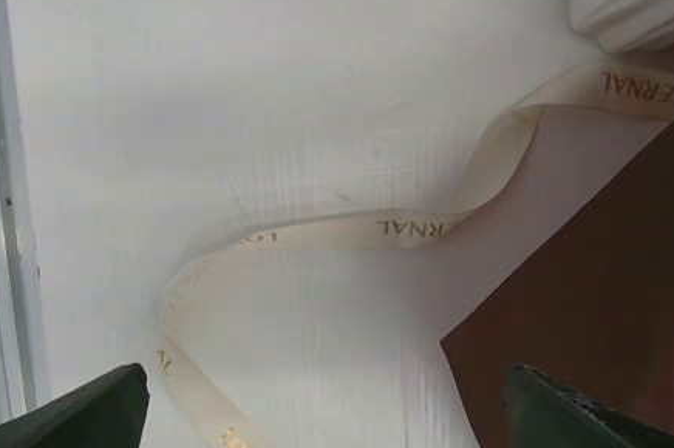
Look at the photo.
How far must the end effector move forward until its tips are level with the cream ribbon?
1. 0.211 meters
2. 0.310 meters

1

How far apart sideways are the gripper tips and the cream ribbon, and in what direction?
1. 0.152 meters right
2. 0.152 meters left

1

